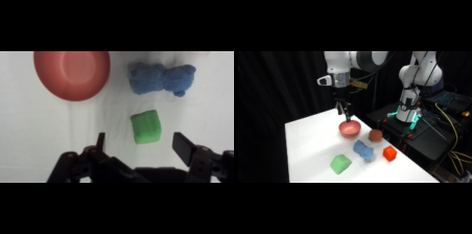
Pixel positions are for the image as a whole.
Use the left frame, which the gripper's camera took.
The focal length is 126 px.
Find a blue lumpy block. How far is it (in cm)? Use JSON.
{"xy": [162, 79], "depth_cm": 31.3}
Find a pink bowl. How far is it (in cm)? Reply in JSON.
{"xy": [72, 74], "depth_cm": 35.6}
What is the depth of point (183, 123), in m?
0.412
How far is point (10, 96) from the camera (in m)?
0.376
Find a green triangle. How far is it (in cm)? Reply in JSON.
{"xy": [145, 127], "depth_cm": 37.0}
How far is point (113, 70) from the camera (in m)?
0.355
